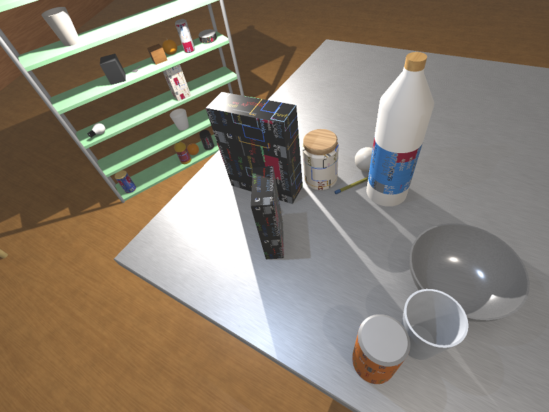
Q: How far is the bottle seen at [400, 133] located from the can seen at [380, 348]?
A) 70.9 centimeters
B) 144.8 centimeters
C) 34.7 centimeters
A: C
Q: Which is closest to the camera between the can seen at [380, 348] and the bottle seen at [400, 133]?
A) the can
B) the bottle
A: A
Q: Please tell me the depth of the cup seen at [433, 323] as seen from the camera.
A) 30.1 centimeters
B) 50.4 centimeters
A: B
Q: Estimate how far from the lens the ball seen at [364, 158] is.
A) 73.3 centimeters
B) 50.8 centimeters
C) 24.5 centimeters
D) 35.2 centimeters
A: A
